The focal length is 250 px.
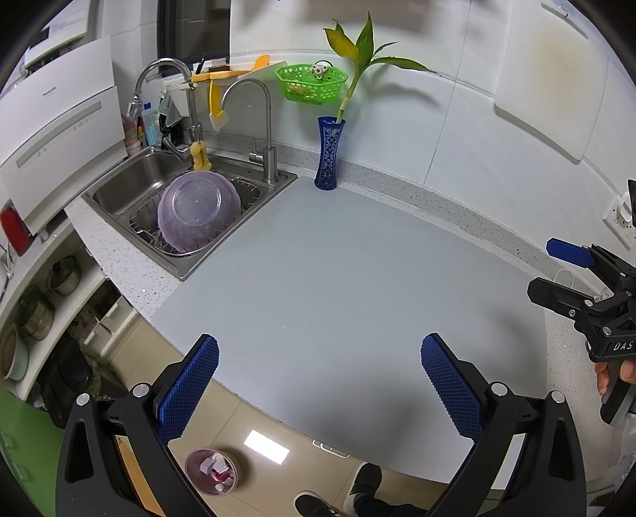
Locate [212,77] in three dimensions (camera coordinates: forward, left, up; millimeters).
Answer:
(344, 220, 388)

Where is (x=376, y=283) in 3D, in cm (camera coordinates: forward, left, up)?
(40.9, -9.5, -2.3)

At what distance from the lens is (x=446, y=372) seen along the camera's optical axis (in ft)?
0.28

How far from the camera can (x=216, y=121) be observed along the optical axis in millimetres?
439

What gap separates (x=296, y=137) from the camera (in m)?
0.59

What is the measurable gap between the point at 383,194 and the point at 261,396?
52.2 cm

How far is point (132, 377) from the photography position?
92.3cm

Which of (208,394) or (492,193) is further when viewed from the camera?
(208,394)

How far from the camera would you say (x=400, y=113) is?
0.43 m

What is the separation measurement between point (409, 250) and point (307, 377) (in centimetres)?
31.5

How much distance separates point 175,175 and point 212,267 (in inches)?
25.66

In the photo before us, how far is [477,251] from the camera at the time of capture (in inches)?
19.25

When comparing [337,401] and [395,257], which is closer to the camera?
[337,401]

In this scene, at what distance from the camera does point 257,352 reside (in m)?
0.32

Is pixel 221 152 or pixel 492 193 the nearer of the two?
pixel 492 193

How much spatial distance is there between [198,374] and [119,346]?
59.00 inches

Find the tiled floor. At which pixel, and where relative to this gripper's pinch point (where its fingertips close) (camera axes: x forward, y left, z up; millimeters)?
(254, 418), offset (789, 295, -628)

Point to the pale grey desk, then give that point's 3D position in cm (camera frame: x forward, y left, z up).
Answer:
[337, 278], at (40.9, -2.8, -1.6)

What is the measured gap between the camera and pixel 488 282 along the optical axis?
43.0 centimetres
